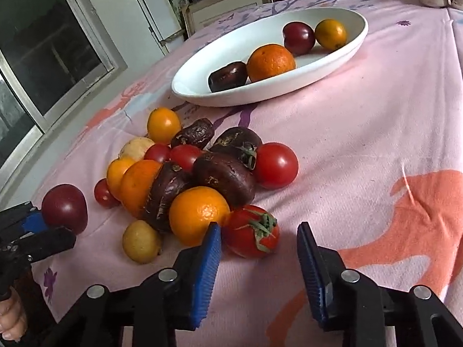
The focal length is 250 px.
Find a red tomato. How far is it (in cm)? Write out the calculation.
Pixel: (253, 231)
Edges: (225, 231), (279, 231)
Apparent span = 279 - 225 = 54 px
Actual span ≈ 2.7 cm
Depth = focal length · actual span / apparent span = 250 · 2.7 / 54 = 12.5 cm
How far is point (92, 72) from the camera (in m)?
1.128
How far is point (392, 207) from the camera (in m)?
0.117
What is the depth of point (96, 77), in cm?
115.6
